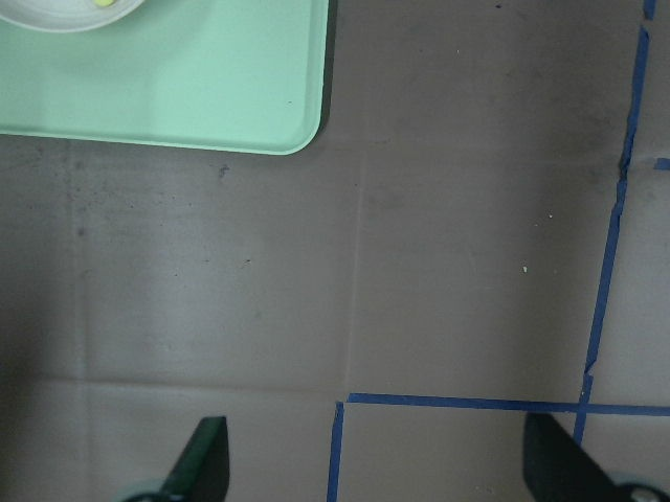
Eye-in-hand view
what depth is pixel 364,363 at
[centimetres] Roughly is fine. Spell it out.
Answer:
forty-six centimetres
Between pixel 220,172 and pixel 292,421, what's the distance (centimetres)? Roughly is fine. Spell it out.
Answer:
twenty-four centimetres
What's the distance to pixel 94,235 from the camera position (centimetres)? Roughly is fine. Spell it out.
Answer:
forty-three centimetres
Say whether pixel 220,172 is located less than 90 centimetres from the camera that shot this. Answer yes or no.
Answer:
yes
